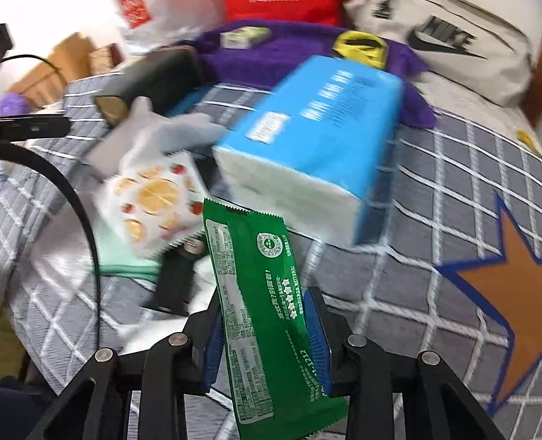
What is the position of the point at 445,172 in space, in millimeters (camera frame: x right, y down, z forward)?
(153, -43, 179)

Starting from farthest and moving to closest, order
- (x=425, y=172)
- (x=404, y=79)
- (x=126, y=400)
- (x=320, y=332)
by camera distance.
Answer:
(x=404, y=79)
(x=425, y=172)
(x=320, y=332)
(x=126, y=400)

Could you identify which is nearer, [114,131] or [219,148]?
[219,148]

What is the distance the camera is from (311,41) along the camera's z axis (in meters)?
0.342

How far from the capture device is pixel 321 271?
5.72 inches

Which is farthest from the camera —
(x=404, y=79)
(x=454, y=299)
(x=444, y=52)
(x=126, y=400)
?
(x=444, y=52)

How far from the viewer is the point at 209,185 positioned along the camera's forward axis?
0.623 feet

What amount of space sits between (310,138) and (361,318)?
0.101m

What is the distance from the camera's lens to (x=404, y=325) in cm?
11.6

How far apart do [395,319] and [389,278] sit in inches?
1.02

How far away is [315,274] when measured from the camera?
145mm

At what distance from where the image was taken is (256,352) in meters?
0.091

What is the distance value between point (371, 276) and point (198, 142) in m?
0.166

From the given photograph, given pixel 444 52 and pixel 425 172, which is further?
pixel 444 52

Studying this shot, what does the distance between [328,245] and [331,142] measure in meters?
0.064

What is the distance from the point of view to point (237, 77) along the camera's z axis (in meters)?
0.266

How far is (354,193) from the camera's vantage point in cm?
11.2

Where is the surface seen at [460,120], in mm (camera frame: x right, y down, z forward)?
(215, -116, 208)

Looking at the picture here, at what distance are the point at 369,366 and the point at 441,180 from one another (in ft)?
0.584

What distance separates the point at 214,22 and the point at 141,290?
53.9 cm

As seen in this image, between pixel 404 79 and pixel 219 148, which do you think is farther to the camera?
pixel 404 79

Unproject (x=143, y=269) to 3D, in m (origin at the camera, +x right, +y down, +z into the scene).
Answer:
(-0.086, 0.033, 0.151)

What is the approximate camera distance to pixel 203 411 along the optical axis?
0.104m
